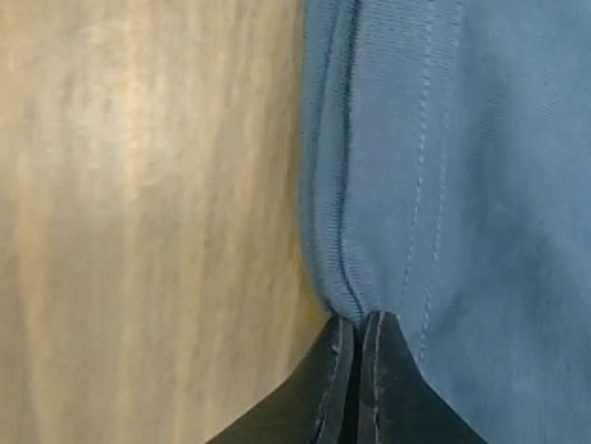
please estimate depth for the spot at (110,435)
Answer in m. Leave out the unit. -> 0.170
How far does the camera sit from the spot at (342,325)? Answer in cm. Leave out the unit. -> 13.7
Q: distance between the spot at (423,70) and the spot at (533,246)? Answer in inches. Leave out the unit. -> 1.7
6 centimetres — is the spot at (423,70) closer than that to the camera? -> no
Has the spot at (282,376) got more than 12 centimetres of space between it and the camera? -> yes
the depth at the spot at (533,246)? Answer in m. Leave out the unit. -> 0.151
